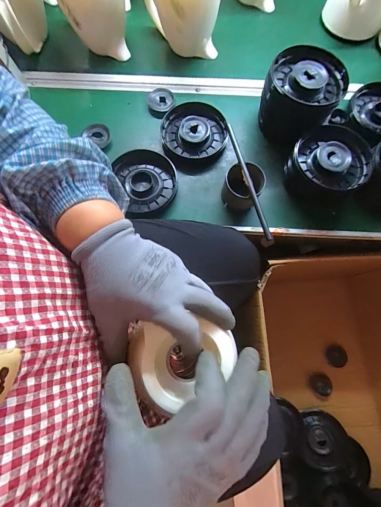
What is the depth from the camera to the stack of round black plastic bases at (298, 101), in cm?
47.9
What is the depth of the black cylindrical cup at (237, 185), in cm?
47.3
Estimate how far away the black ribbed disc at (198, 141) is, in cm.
51.2
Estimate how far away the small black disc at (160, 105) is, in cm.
53.4
